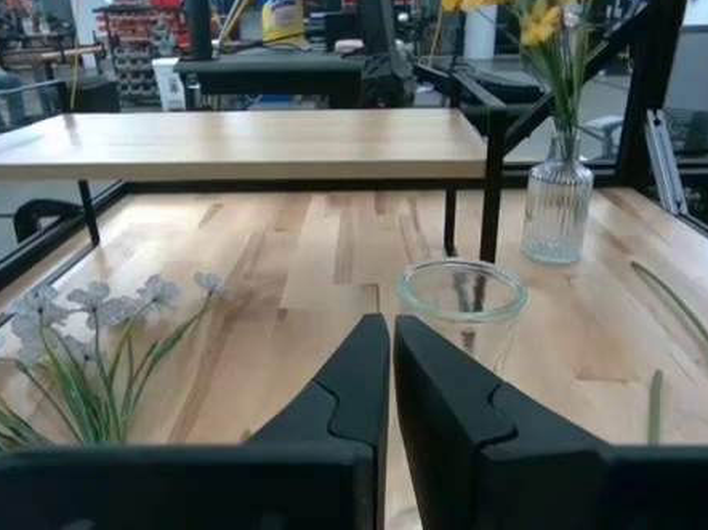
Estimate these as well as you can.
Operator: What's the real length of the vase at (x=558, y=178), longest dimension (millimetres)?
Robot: 127 mm
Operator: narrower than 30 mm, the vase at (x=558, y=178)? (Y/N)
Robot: N
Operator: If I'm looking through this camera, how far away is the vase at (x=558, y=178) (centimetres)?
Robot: 52 cm
